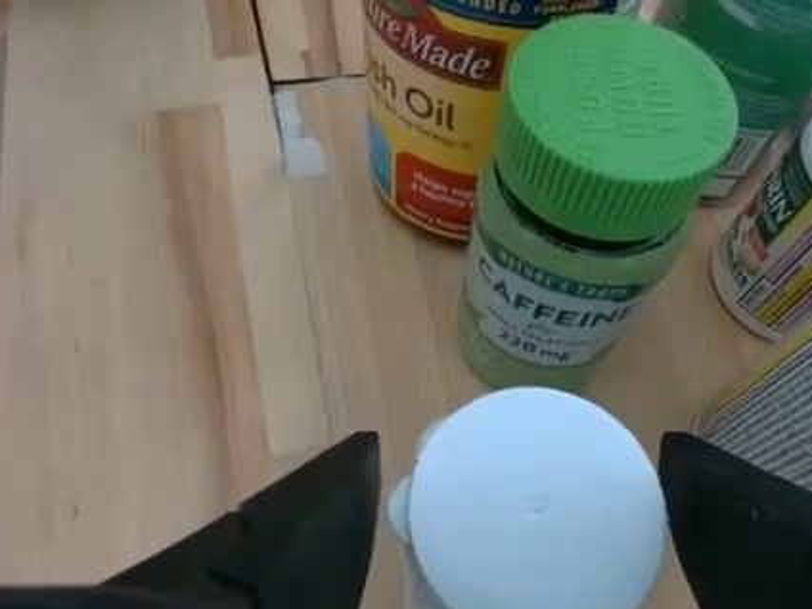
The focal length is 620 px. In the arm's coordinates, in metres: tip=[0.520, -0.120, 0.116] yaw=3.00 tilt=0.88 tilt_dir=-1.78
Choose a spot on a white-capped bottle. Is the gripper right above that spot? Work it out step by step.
White-capped bottle: pixel (527, 537)
Going straight down, the gripper lands at: (528, 452)
Error right in the picture ≈ -0.004 m
Error up in the picture ≈ -0.018 m
Picture right, in the arm's axes = (cos(yaw), sin(yaw)) = (cos(3.00), sin(3.00)) = (-0.990, 0.141)
Picture up, in the arm's axes = (-sin(yaw), cos(yaw)) = (-0.141, -0.990)
Move = error right × picture right + error up × picture up = -0.004 × (-0.990, 0.141) + (-0.018) × (-0.141, -0.990) = (0.006, 0.017) m
Goal = tip + move = (0.520, -0.120) + (0.006, 0.017) = (0.526, -0.103) m
Distance to move = √(0.006² + 0.017²) = 0.018 m
Lined up (within 0.02 m)? 0.018 < 0.02, so yes
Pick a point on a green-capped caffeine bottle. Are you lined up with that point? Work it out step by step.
Green-capped caffeine bottle: pixel (598, 192)
Going straight down, the gripper lands at: (528, 452)
Error right in the picture ≈ 0.011 m
Error up in the picture ≈ 0.043 m
Picture right, in the arm's axes = (cos(yaw), sin(yaw)) = (cos(3.00), sin(3.00)) = (-0.990, 0.141)
Picture up, in the arm's axes = (-sin(yaw), cos(yaw)) = (-0.141, -0.990)
Move = error right × picture right + error up × picture up = 0.011 × (-0.990, 0.141) + 0.043 × (-0.141, -0.990) = (-0.017, -0.041) m
Goal = tip + move = (0.520, -0.120) + (-0.017, -0.041) = (0.503, -0.161) m
Distance to move = √((-0.017)² + (-0.041)²) = 0.044 m
Lined up (within 0.02 m)? 0.044 ≥ 0.02, so no
